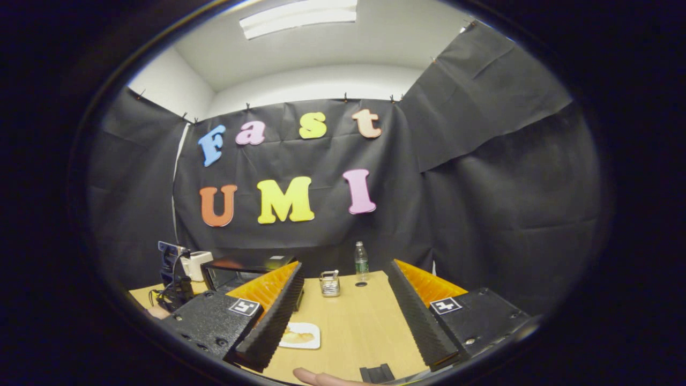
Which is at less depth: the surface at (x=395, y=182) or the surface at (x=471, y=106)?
Depth-wise, of the surface at (x=395, y=182) and the surface at (x=471, y=106), the nearer is the surface at (x=471, y=106).

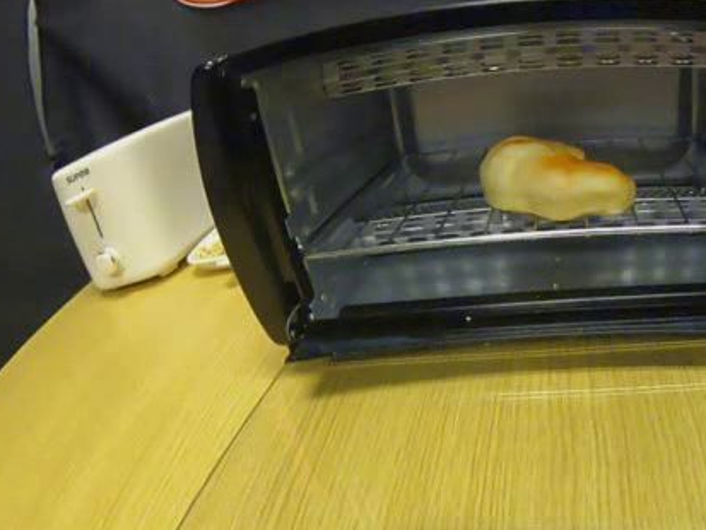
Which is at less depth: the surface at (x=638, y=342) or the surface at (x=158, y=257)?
Depth-wise, of the surface at (x=638, y=342) and the surface at (x=158, y=257), the nearer is the surface at (x=638, y=342).

